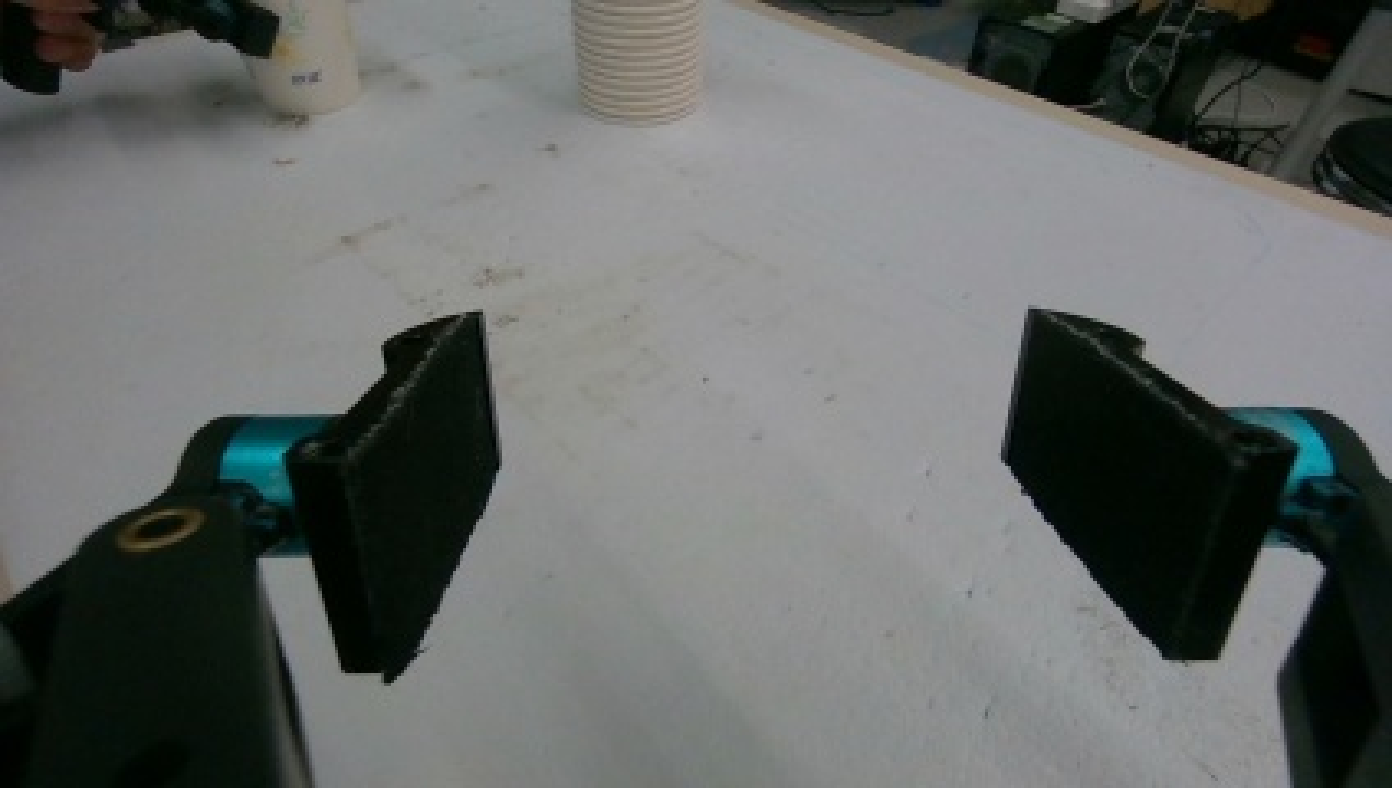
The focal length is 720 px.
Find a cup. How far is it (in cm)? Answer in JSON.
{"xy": [641, 47], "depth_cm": 37.6}
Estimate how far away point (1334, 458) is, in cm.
7.8
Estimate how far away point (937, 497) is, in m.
0.22
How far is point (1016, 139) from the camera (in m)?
0.40
